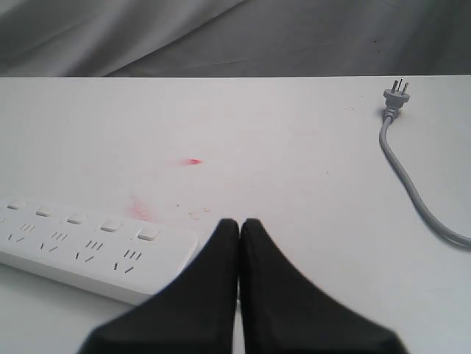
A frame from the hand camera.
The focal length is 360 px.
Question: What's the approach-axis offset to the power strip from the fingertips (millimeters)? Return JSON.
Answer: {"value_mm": 182}

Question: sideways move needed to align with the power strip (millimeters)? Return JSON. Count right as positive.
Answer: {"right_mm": -130}

